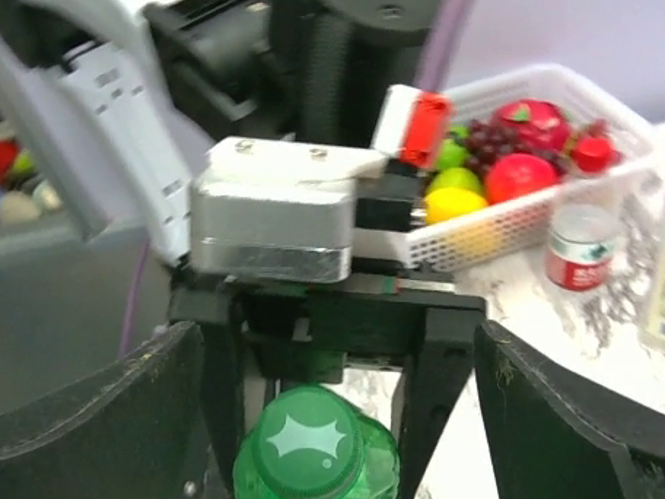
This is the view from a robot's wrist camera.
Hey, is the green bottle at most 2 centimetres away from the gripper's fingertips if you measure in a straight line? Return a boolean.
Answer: False
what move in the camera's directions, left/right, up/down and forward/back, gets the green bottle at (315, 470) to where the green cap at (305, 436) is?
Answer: Left by 0.3 centimetres, then up by 0.8 centimetres, then forward by 0.2 centimetres.
